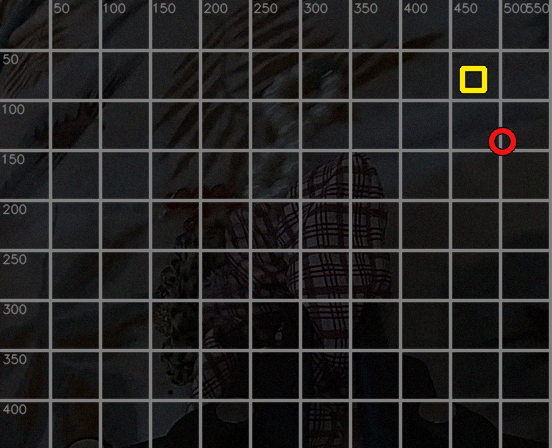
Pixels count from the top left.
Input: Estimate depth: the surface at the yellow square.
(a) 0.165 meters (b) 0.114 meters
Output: a
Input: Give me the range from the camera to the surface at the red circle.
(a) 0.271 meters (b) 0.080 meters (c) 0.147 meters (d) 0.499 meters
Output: c
